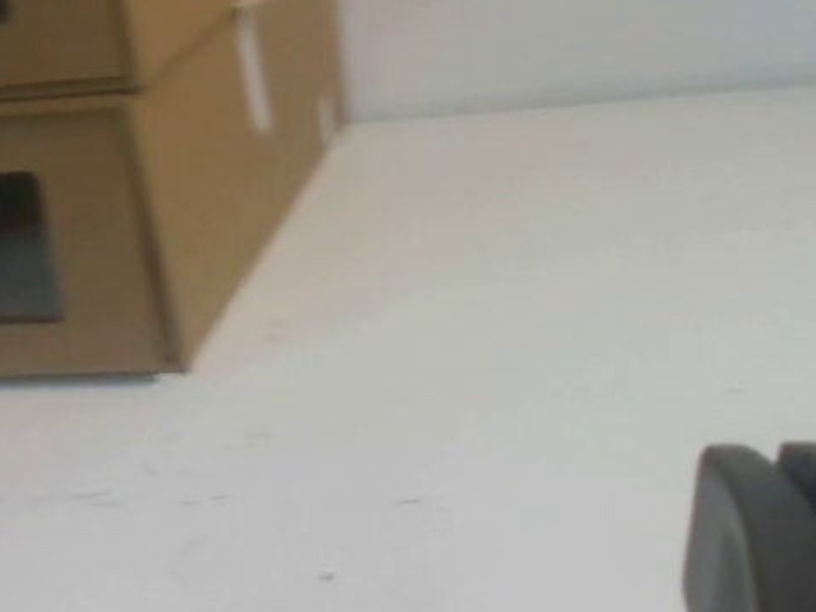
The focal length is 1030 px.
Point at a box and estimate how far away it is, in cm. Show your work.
Location: (124, 210)
Opposite edges: (57, 100), (158, 371)
Span in pixels = sqrt((158 - 57)**2 + (371 - 100)**2) = 289 px
Real span ~ 13.3 cm
Distance from the camera = focal length * real span / span in pixels = 1030 * 13.3 / 289 = 47.4 cm
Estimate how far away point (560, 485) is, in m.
0.390
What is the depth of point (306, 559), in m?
0.368
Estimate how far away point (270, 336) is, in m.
0.511
